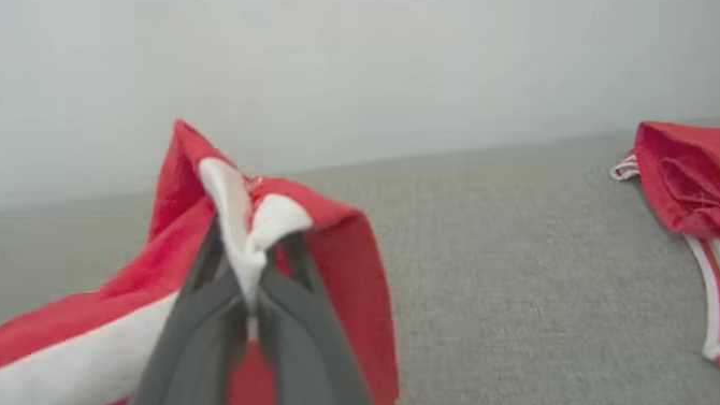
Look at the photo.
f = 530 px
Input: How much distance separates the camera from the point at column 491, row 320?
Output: 0.251 m
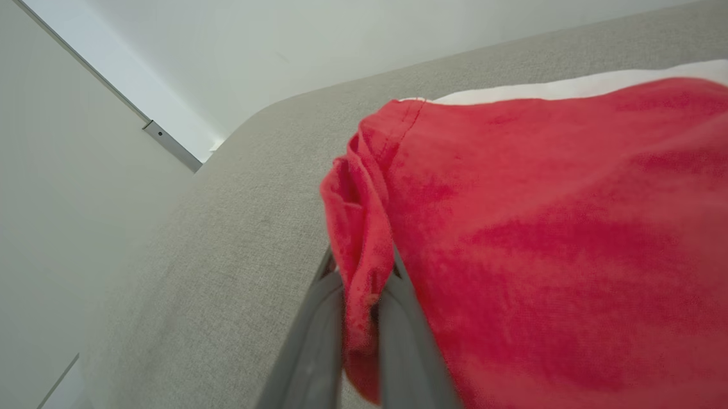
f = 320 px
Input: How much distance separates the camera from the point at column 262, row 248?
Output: 0.274 m
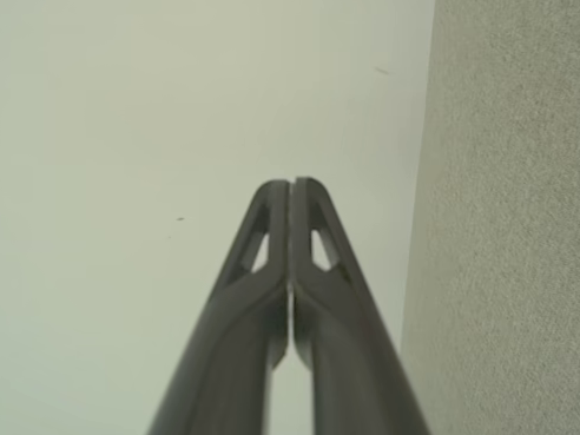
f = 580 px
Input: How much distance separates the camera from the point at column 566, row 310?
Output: 0.234 m
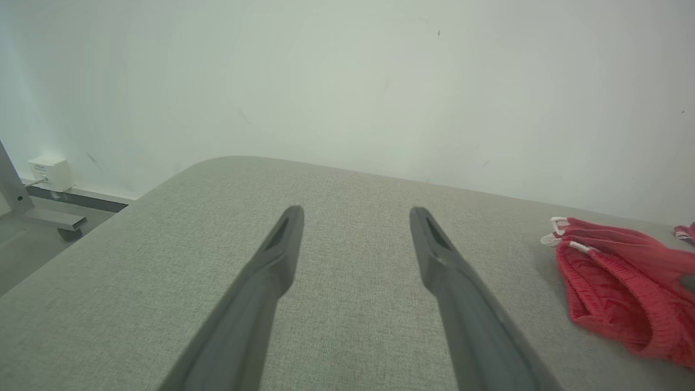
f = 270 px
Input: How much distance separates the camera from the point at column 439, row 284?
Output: 0.079 m
